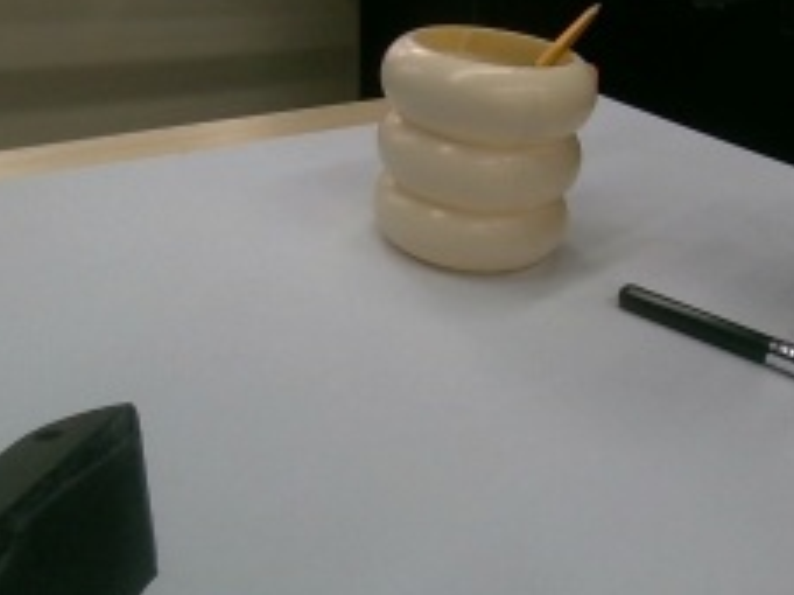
Query: Give your best guess for how wide the cup is.
Result: Somewhere near 0.095 m.
Query: depth of the cup
Result: 0.343 m.
